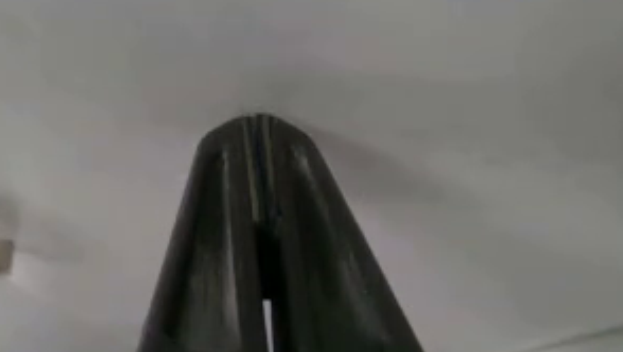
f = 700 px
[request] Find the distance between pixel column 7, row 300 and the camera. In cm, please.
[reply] Somewhere near 90.2 centimetres.
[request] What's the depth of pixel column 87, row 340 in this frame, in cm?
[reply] 89.4 centimetres from the camera.
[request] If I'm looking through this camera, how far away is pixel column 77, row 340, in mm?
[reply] The depth is 897 millimetres.
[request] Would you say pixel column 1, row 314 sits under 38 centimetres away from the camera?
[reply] No.
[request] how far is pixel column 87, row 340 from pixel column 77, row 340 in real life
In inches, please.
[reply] About 0.6 inches.
